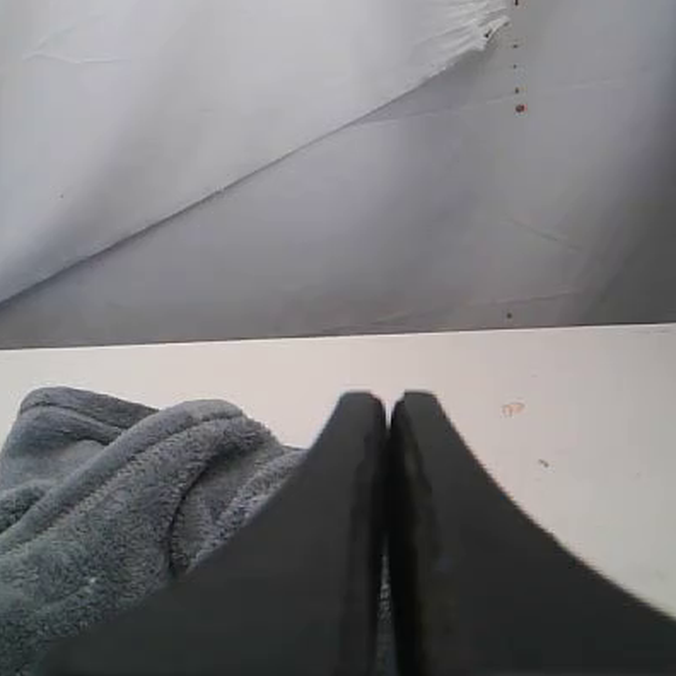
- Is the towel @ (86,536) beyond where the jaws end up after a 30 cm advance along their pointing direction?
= No
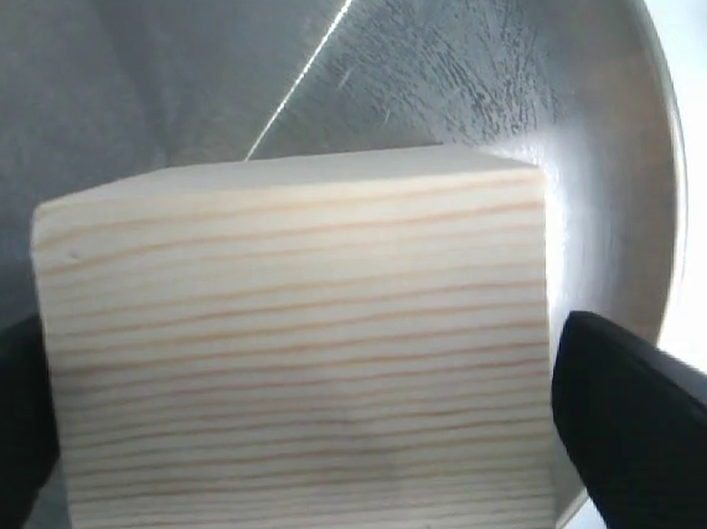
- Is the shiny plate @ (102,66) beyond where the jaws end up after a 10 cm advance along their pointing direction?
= No
